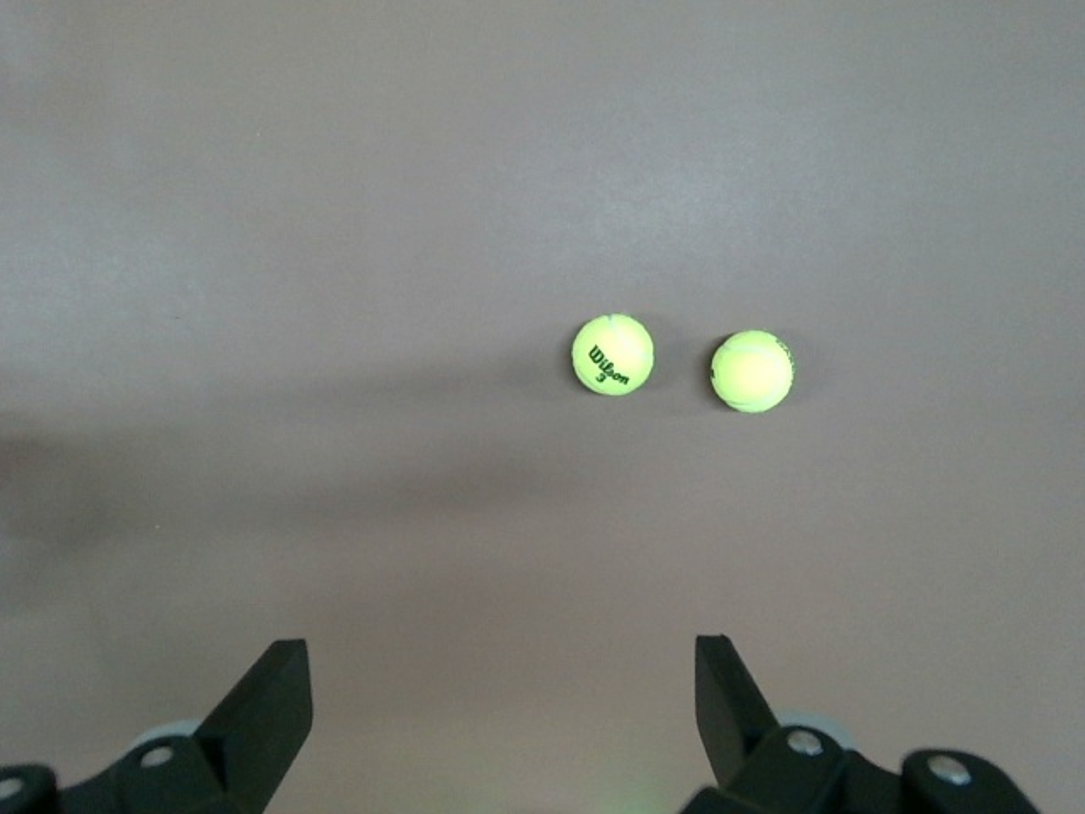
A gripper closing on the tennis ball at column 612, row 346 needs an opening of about 6 centimeters.
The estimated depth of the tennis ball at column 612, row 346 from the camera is 52 centimeters.
